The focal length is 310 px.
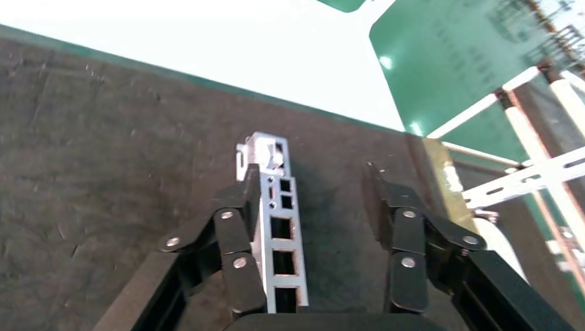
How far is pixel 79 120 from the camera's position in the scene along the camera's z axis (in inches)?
6.99

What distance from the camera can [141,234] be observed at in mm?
164

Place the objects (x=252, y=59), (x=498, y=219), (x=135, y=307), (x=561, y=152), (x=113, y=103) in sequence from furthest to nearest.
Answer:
(x=498, y=219), (x=561, y=152), (x=252, y=59), (x=113, y=103), (x=135, y=307)

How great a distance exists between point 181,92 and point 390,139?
0.216 m

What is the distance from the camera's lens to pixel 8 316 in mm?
125

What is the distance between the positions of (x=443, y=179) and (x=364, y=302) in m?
0.189

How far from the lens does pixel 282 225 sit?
0.186 meters

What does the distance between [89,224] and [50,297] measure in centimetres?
3.5

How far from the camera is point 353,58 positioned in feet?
1.962

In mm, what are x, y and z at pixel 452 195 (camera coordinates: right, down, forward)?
(175, 33, 336)

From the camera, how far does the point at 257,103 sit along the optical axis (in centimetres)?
25.5

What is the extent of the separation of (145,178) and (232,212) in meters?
0.087

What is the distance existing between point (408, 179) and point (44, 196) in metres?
0.290

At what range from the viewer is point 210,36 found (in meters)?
0.422

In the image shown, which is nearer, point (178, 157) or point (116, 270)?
point (116, 270)

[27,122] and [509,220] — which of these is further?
[509,220]

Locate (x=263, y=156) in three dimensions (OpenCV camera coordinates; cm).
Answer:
(-1.9, -0.6, 20.2)

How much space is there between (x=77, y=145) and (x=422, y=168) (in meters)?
0.307

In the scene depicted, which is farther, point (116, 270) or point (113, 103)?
point (113, 103)

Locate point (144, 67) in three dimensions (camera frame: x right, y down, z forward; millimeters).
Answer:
(-104, -69, 217)

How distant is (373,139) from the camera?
31.6cm

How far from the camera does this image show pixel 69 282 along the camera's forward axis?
0.139 metres

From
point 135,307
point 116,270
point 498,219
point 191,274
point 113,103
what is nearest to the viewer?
point 135,307
